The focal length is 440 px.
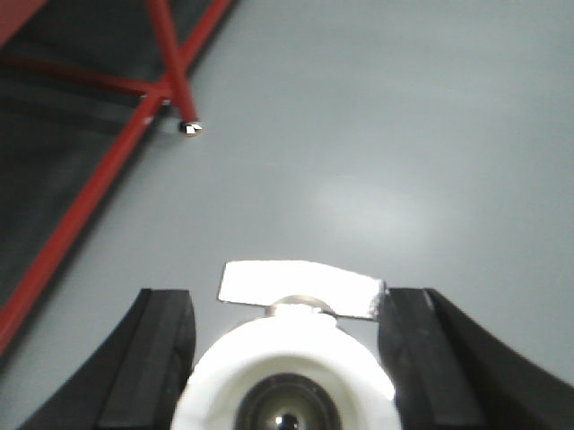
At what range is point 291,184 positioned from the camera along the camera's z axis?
4.552 ft

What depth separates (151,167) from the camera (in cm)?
147.1

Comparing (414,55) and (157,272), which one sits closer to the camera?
(157,272)

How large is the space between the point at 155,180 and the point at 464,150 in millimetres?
998

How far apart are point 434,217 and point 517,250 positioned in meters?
0.230

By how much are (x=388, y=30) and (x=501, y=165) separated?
2.500 feet

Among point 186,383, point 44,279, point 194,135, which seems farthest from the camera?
point 194,135

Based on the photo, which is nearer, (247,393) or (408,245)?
(247,393)

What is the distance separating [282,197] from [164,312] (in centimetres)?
123.3

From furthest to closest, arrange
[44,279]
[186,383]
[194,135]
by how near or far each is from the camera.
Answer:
[194,135] → [44,279] → [186,383]

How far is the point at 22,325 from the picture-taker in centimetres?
121.4

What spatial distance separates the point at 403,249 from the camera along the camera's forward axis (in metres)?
1.241

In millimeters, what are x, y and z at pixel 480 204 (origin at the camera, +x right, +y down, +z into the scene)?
(567, 12, 1306)

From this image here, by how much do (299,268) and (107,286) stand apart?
3.847ft

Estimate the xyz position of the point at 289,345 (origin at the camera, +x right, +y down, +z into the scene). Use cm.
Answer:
(0.1, 4.0, 12.4)

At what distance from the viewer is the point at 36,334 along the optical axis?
1.198m

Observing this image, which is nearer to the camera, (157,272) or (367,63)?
(157,272)

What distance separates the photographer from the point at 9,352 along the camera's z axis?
46.37 inches

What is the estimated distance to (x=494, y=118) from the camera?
4.916ft

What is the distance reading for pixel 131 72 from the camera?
69.83 inches

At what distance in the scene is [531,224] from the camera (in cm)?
126.2

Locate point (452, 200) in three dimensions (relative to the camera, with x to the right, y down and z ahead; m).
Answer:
(0.492, -0.001, 1.322)

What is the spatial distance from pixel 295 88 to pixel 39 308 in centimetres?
109.4
